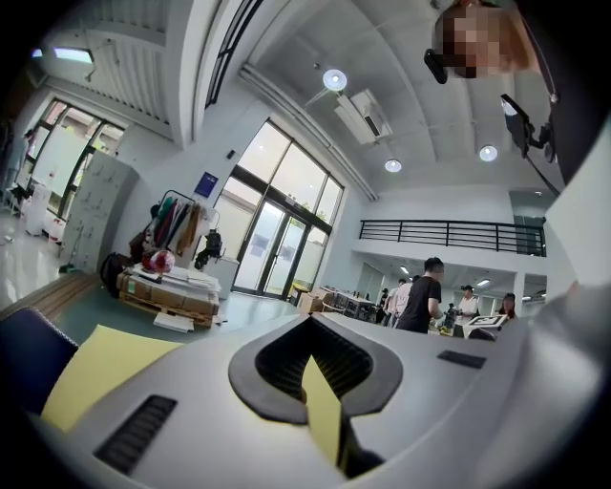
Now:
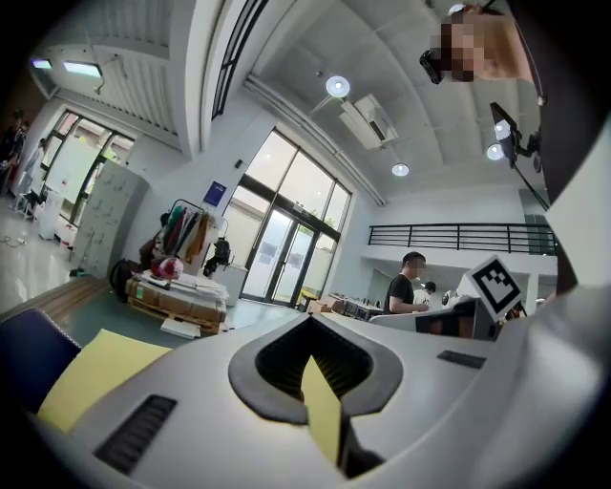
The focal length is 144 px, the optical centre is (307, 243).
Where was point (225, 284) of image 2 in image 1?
[217, 276]
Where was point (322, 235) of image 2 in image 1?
[313, 228]
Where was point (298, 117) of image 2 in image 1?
[293, 109]
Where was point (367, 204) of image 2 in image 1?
[358, 199]
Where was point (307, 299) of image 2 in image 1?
[299, 291]
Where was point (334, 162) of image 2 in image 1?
[328, 156]
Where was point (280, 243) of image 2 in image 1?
[271, 235]
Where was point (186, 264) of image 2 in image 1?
[177, 256]
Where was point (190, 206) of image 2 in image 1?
[181, 197]
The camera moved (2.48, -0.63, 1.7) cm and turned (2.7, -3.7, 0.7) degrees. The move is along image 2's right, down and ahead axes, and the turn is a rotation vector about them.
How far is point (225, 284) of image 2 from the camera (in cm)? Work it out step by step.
In image 1: (217, 276)
Lens distortion: too large to triangulate
Estimated depth ≈ 242.5 cm
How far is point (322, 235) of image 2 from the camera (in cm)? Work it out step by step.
In image 1: (313, 228)
Lens distortion: small
Without the rotation = (313, 228) rotated by (-2.7, 3.7, -0.7) degrees = (322, 235)
Shift in x = 322 − 322 = 0 px, too small to triangulate
Estimated depth ≈ 444.6 cm
